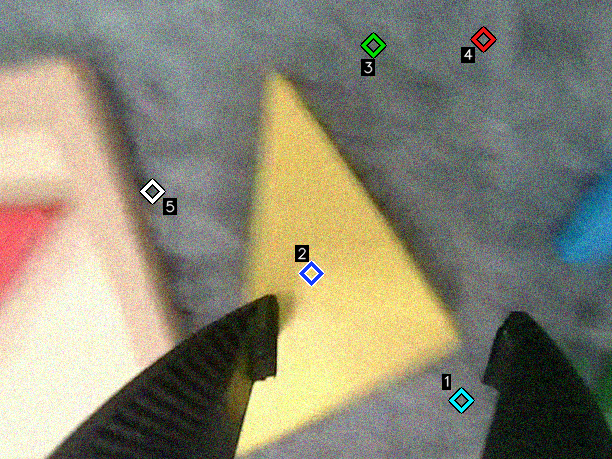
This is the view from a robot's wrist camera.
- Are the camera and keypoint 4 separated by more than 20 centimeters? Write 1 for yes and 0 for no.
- 0
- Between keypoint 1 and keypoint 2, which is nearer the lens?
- Keypoint 2
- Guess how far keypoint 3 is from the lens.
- 10.3 centimeters
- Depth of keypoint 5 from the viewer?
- 11.9 centimeters
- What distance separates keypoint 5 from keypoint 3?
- 5.8 centimeters
